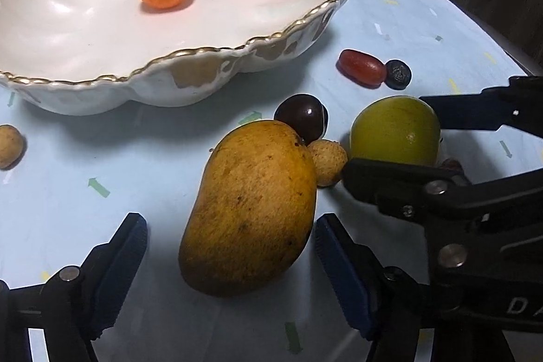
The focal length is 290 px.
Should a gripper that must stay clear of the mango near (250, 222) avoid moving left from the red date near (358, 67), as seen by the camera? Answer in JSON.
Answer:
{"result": "yes"}
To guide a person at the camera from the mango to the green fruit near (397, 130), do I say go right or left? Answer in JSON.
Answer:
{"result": "right"}
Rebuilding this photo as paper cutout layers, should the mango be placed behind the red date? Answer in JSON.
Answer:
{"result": "no"}
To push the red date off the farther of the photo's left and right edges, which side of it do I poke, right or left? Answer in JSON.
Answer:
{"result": "right"}
